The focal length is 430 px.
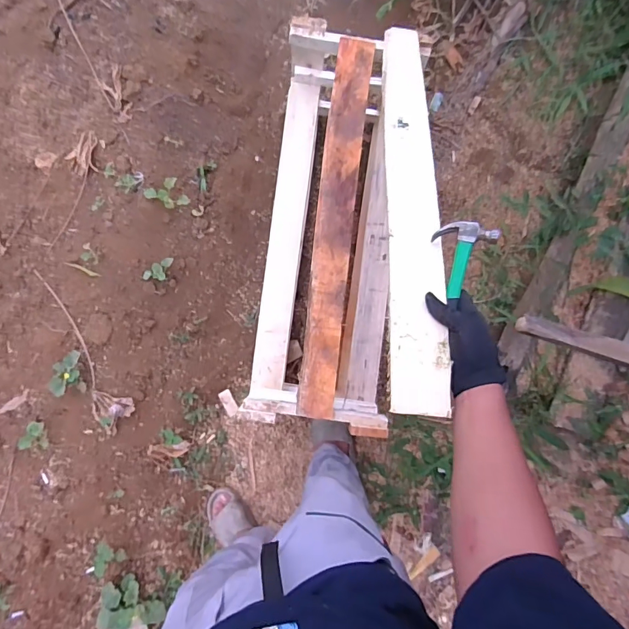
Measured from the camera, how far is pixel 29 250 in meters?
1.301

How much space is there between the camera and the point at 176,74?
1.301m

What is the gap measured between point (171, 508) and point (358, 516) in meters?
0.880

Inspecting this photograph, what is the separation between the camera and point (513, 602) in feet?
1.074

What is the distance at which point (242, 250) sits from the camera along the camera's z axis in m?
1.393

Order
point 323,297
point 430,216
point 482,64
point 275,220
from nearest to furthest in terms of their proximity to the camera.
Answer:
point 430,216, point 323,297, point 275,220, point 482,64

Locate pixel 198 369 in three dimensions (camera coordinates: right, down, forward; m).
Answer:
(-0.370, 0.175, 1.360)

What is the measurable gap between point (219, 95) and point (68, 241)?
2.150 feet

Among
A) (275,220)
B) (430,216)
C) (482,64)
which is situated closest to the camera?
(430,216)

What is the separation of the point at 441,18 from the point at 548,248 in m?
0.823

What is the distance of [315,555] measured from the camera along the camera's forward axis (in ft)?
1.848

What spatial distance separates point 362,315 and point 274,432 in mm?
504

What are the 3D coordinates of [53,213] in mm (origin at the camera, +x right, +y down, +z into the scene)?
(-790, -305, 1294)

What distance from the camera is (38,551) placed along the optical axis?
1.225 metres

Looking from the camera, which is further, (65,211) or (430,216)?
(65,211)

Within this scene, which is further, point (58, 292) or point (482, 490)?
point (58, 292)

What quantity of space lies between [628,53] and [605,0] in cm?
23.4

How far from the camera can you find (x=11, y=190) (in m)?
1.302

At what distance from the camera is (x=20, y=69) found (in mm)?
1331

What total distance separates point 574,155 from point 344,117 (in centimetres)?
73.4

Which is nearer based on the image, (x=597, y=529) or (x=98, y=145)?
(x=597, y=529)

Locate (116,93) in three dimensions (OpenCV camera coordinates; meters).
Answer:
(-0.598, -0.665, 1.290)

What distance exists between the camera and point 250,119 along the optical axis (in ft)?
4.629
